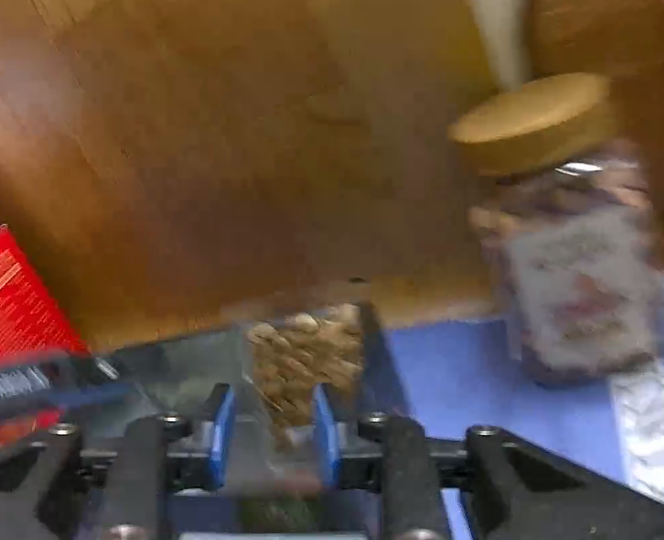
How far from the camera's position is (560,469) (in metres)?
0.074

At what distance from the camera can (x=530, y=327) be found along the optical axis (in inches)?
9.74

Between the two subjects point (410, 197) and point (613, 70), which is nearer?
point (613, 70)

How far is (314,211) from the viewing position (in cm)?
36.5

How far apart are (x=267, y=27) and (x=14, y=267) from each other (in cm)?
26.1

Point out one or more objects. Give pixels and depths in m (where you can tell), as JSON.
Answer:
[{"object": "packet", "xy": [302, 366]}, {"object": "tin", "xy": [178, 360], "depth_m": 0.313}]

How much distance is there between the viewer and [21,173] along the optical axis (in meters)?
0.395

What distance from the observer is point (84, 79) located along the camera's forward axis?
331mm

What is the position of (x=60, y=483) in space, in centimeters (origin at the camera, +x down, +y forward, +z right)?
(3.6, 6.8, -4.4)

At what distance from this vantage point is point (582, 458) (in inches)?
8.35

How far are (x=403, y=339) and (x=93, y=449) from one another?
0.935 ft

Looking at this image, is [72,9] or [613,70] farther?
[72,9]

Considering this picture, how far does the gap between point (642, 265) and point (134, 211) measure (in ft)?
1.218

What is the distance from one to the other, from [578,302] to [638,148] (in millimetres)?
130

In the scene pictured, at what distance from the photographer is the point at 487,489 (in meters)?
0.075

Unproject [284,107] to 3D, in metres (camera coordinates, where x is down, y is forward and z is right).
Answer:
(-0.107, 0.320, -0.030)

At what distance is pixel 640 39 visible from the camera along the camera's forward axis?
241mm

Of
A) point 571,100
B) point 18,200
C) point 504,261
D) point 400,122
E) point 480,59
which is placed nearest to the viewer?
point 571,100
